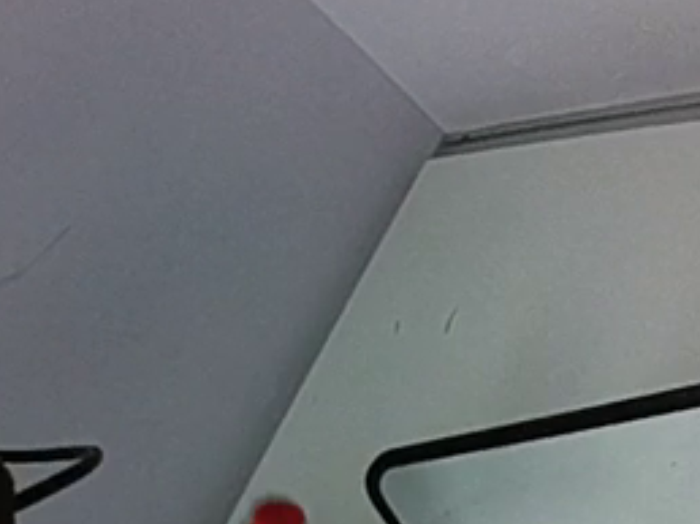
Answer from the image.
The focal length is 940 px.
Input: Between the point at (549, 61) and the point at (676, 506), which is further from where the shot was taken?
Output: point at (549, 61)
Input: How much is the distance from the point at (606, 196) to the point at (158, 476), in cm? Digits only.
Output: 44.5
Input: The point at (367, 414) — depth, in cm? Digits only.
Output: 74.4
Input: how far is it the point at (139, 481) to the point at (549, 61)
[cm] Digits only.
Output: 51.1
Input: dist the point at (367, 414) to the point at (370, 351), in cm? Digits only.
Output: 7.0
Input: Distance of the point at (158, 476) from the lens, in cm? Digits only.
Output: 79.3
